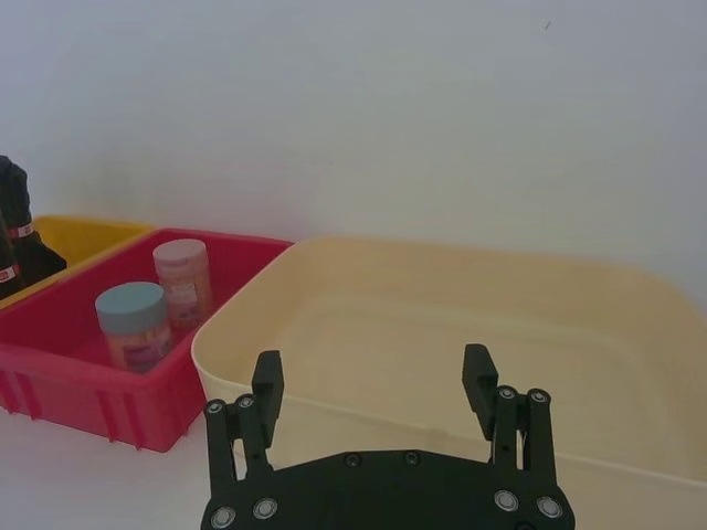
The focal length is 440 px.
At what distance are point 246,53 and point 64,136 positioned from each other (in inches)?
10.78

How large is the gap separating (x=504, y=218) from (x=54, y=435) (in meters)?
0.423

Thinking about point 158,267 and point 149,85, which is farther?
point 149,85

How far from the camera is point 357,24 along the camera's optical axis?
1.281ft

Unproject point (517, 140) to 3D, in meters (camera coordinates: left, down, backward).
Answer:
(-0.148, -0.113, -0.394)

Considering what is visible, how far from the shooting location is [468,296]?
1.489 feet

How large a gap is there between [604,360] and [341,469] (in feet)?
1.171

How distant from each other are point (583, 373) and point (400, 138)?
0.272 m

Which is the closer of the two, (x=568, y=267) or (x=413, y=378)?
(x=413, y=378)

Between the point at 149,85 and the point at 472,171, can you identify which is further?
the point at 149,85

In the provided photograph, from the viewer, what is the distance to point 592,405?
1.124ft

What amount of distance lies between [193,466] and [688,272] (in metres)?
0.453

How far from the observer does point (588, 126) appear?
1.221ft

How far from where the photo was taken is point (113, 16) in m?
0.448

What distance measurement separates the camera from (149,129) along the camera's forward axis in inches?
19.47

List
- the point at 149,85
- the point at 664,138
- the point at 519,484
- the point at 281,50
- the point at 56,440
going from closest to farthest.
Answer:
the point at 519,484, the point at 56,440, the point at 664,138, the point at 281,50, the point at 149,85

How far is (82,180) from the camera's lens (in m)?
0.550

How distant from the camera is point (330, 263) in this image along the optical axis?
1.560 ft

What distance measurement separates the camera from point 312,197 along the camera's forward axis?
47.8 centimetres

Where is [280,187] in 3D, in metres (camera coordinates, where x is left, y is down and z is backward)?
(0.084, -0.087, -0.483)

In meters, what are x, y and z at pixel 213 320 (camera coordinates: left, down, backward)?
(0.103, 0.041, -0.316)

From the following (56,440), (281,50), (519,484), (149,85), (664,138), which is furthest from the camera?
(149,85)

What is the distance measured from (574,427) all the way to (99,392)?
33.7cm
